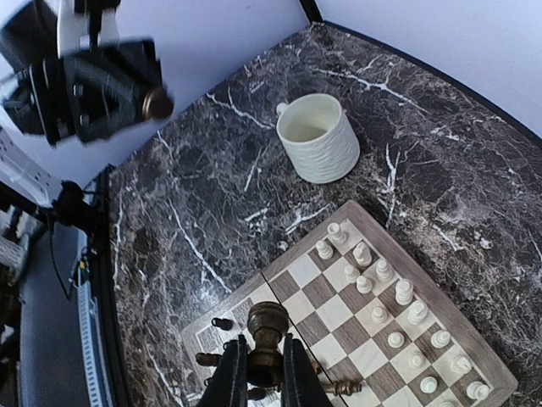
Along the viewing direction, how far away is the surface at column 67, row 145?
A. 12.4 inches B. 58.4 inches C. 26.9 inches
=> C.
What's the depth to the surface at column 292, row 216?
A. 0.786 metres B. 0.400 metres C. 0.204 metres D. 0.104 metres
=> B.
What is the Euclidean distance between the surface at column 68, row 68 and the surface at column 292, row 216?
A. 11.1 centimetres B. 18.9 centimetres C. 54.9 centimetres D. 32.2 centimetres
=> D.
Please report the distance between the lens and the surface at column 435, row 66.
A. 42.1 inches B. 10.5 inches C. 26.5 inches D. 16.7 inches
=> D.
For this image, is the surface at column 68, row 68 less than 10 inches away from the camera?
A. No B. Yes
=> B.
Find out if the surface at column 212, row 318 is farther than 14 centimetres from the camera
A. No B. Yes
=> B.
